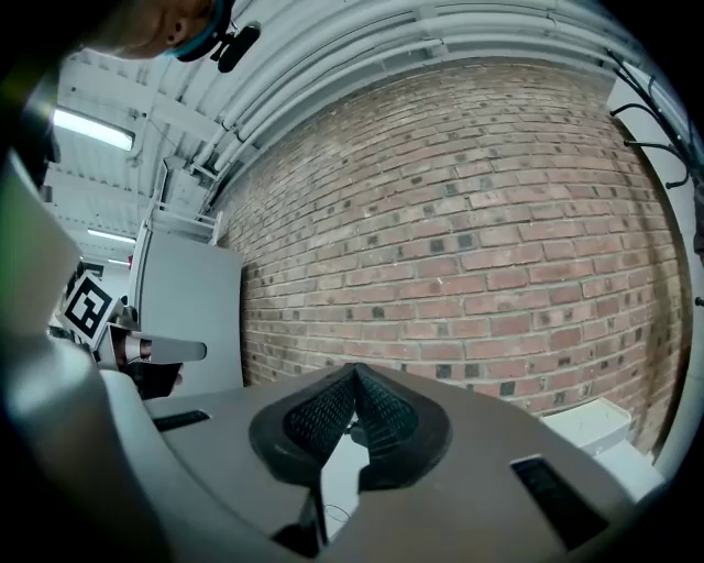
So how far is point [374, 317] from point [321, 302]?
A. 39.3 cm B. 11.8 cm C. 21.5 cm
C
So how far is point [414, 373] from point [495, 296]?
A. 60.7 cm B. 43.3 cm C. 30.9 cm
C
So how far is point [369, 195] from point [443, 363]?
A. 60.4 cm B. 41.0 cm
A
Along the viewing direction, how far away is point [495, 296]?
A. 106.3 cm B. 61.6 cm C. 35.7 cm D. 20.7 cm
C
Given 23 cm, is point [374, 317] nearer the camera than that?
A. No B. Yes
A
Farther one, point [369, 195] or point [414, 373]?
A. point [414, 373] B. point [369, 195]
B
